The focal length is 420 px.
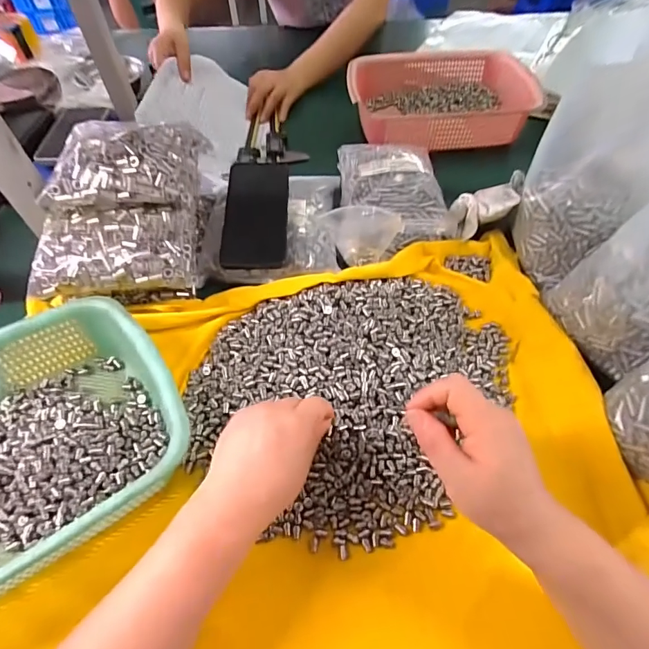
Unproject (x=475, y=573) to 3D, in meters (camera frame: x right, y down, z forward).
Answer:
(0.117, 0.194, 0.324)

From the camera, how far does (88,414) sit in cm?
39.6

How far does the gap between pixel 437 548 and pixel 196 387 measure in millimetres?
266

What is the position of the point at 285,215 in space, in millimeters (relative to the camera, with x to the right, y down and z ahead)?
(-48, -135, 517)

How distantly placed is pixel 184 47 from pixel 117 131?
37.5cm

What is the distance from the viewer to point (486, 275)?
0.510 meters

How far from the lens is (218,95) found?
73.5cm

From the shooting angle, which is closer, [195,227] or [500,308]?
[500,308]

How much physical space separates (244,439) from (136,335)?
0.162 m

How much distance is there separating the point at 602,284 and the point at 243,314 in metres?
0.364

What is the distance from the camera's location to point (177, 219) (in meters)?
0.456

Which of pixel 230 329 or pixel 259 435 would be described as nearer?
pixel 259 435

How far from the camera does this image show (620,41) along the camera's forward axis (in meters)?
0.721

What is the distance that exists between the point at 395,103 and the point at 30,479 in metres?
0.782

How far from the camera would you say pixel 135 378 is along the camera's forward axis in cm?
43.4

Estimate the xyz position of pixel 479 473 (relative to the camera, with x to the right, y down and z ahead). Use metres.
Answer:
(0.097, 0.094, 0.262)

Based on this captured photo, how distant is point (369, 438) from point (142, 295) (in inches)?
12.00

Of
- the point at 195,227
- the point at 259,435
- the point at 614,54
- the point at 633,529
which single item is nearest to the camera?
the point at 259,435

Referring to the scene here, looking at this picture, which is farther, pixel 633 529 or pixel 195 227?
pixel 195 227

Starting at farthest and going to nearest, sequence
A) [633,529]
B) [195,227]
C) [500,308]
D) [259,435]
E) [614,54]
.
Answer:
[614,54] > [195,227] > [500,308] > [633,529] > [259,435]

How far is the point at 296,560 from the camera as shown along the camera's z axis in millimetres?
340

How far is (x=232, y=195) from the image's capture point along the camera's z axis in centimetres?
52.5

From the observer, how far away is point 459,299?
1.621 feet
